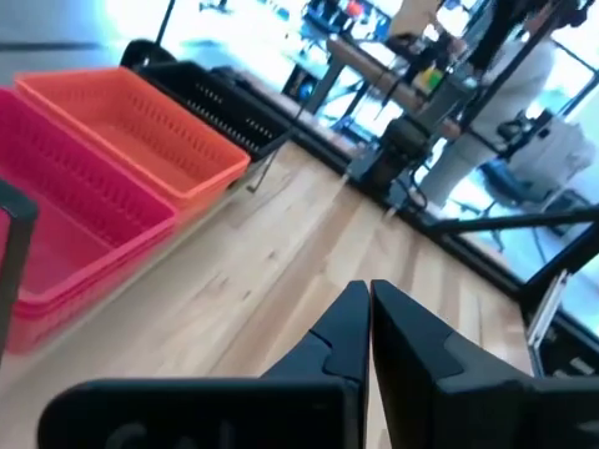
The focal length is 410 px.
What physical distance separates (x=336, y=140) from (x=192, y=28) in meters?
3.233

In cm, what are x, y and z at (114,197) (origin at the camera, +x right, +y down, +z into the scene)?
(-13.3, -1.9, 30.3)

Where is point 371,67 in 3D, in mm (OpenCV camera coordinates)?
(341, -739, 1888)

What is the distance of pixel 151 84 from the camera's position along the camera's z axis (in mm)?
419

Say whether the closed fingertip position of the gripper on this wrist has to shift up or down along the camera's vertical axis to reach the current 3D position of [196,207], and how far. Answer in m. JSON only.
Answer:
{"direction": "up", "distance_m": 0.034}

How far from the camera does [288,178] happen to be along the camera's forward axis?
0.659 meters

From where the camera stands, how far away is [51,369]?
11.31 inches

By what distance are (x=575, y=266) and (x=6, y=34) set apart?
275.6cm

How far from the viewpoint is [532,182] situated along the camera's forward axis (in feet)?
10.354

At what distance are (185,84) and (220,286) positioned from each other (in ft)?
0.845

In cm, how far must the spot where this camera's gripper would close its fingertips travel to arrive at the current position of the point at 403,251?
58.5

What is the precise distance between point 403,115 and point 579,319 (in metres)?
0.556

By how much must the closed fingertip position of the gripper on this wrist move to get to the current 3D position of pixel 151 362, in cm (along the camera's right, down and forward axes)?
(-13.4, 8.8, 21.6)

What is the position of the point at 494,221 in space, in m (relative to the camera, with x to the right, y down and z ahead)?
(0.368, -0.006, 0.732)

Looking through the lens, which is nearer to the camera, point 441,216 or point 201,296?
point 201,296

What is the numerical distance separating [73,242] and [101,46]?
2.834 m

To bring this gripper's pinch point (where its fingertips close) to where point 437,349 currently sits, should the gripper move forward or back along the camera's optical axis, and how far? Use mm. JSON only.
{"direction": "back", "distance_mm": 43}

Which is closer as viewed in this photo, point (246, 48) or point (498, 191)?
point (498, 191)

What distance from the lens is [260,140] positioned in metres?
0.515

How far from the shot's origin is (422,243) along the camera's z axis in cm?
72.8

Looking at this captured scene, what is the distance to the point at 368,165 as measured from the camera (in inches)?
30.68

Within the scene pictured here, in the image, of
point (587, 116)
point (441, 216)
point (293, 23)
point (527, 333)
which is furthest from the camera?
point (293, 23)

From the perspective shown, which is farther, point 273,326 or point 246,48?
point 246,48

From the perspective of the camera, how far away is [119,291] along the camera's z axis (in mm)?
357

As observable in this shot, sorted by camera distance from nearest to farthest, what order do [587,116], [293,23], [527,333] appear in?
1. [527,333]
2. [587,116]
3. [293,23]

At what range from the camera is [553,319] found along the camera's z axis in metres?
0.733

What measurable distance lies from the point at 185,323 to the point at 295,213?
10.49 inches
